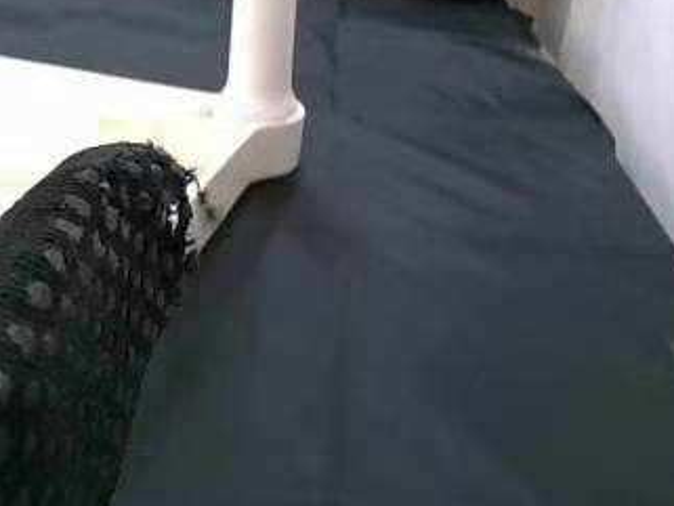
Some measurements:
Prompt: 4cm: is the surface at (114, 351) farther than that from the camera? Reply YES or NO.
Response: YES

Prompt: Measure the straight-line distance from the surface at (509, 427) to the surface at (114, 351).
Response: Approx. 25.8cm

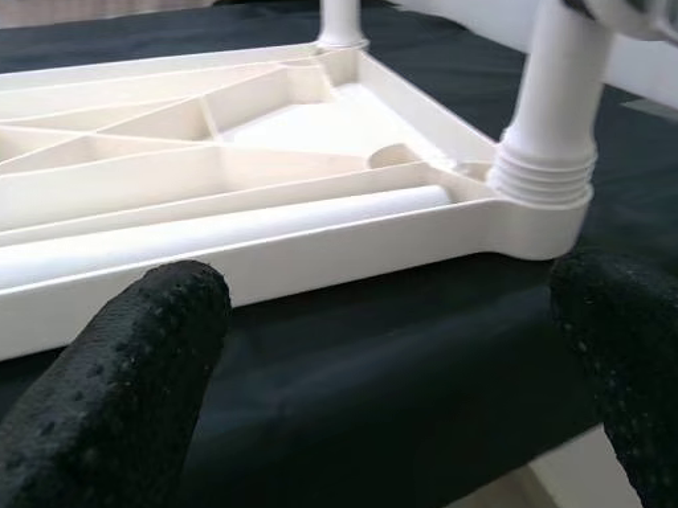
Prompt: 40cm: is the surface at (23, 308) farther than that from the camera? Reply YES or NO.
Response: NO

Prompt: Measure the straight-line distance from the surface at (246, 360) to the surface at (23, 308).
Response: Approx. 8.8cm

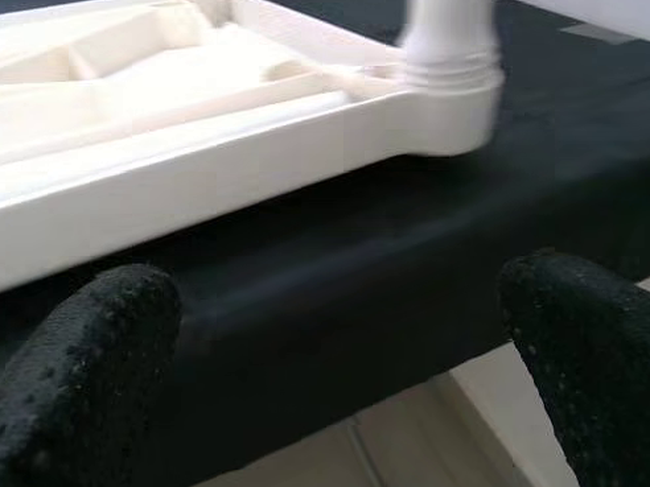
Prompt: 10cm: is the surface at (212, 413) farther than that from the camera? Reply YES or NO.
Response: YES

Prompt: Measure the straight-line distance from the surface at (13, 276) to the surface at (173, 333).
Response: Approx. 13.6cm

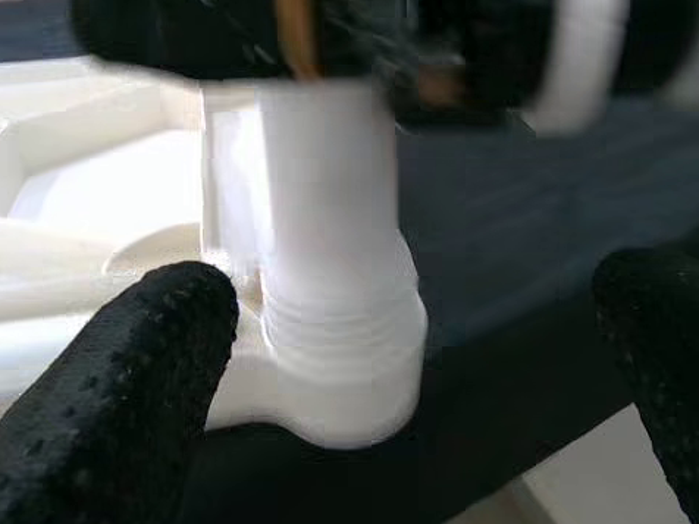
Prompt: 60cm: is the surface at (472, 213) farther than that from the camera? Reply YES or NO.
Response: NO

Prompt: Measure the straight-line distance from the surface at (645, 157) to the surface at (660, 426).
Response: Approx. 31.6cm

